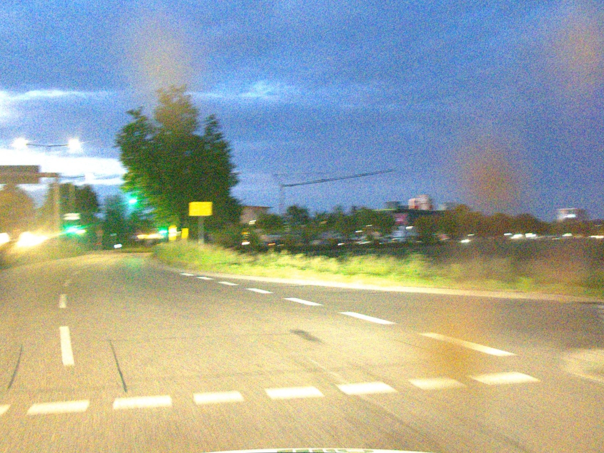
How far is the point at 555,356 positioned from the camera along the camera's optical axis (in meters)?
7.03

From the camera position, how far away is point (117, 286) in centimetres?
1828

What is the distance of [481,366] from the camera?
673 centimetres

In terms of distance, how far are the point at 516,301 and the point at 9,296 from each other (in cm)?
1189

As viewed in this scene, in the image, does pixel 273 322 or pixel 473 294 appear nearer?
pixel 273 322

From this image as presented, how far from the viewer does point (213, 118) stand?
4253 cm

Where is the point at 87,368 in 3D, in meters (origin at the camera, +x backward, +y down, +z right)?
(-7.04, 1.57, -2.49)

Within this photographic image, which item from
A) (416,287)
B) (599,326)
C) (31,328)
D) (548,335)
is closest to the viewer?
(548,335)

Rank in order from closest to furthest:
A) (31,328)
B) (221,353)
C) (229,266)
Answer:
(221,353) < (31,328) < (229,266)

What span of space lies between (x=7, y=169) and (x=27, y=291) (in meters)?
42.8

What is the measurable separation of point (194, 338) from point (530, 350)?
180 inches

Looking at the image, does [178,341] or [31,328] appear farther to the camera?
[31,328]

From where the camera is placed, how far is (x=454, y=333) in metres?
8.78

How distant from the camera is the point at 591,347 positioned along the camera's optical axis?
7.61 metres

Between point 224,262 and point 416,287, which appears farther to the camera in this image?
point 224,262

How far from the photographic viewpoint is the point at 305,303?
13116 mm

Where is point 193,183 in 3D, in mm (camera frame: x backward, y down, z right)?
(-39707, -2700, -7083)

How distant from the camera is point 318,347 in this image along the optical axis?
8009 mm

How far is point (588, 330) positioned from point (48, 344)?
7.75 metres

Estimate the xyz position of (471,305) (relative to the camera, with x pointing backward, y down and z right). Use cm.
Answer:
(-1235, 151, 342)

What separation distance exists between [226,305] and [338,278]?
553cm

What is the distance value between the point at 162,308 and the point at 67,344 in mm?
3899

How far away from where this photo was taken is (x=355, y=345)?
8.13 metres
